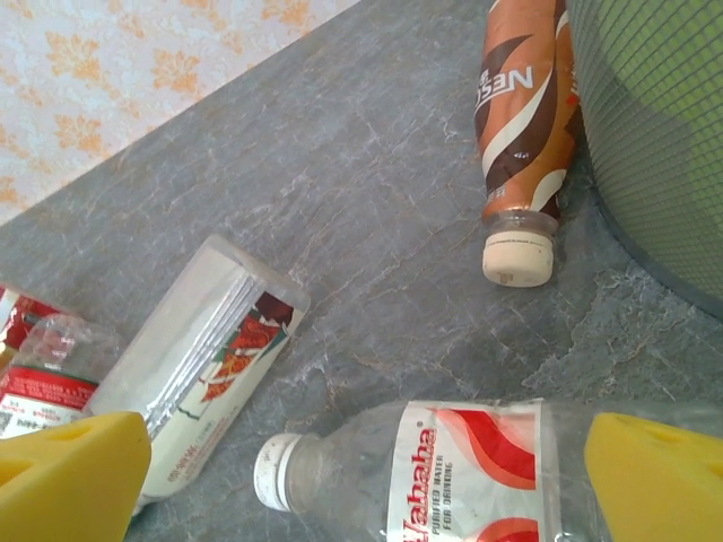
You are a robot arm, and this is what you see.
**From the camera's view, if a tape measure were pulled out from the white cap at pixel x=270, y=472 to reach the gripper, which way would it extend, left or right?**
right

**Scanning the photo from top to bottom, which of the brown-labelled bottle at pixel x=522, y=113 or the white cap at pixel x=270, y=472 would you reach first?**
the brown-labelled bottle

**When the brown-labelled bottle at pixel x=522, y=113 is pulled away from the white cap at pixel x=270, y=472, which side of the brown-labelled bottle at pixel x=522, y=113 goes first, right or left?**
right

**Someone directly behind the camera, looking where it looks, wants to face the brown-labelled bottle at pixel x=522, y=113. Should they turn left or right?**
right

**Suppose the picture is drawn on a screen starting at its bottom row. Which shows up first, the white cap at pixel x=270, y=472 or the brown-labelled bottle at pixel x=522, y=113?**
the white cap

